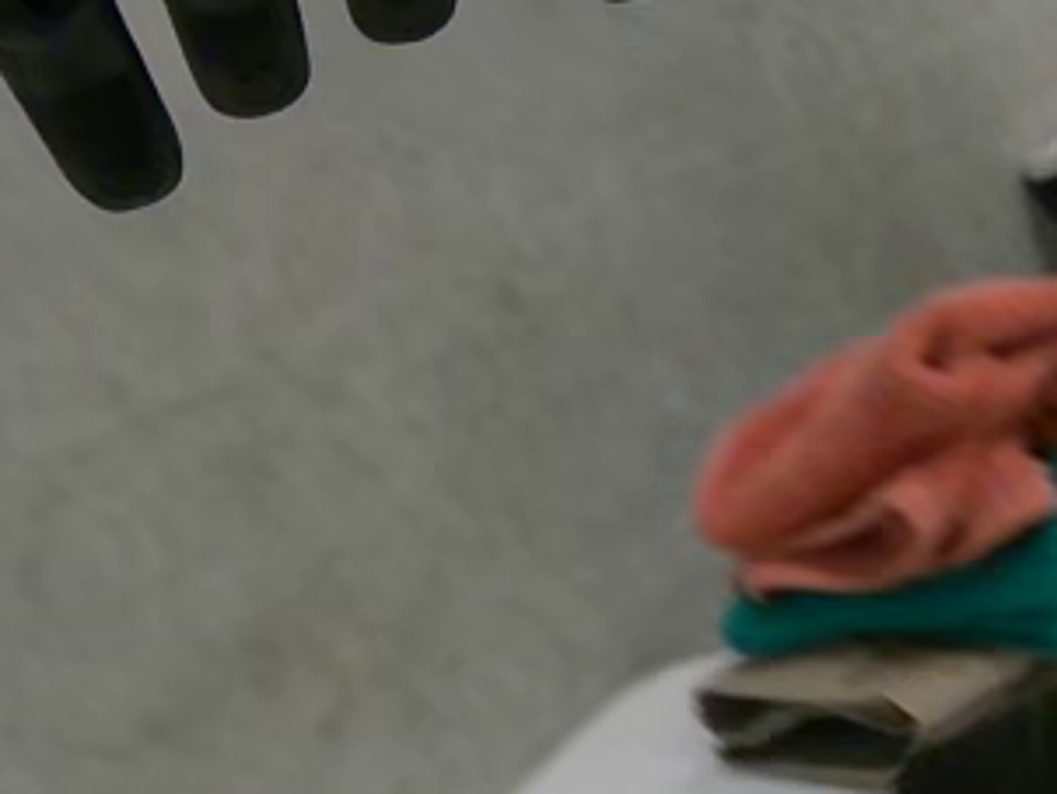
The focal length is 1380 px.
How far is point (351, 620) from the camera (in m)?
0.798
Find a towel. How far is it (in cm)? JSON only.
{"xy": [887, 470], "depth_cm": 57.9}
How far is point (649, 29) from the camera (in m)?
1.152
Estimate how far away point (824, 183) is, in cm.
131.4
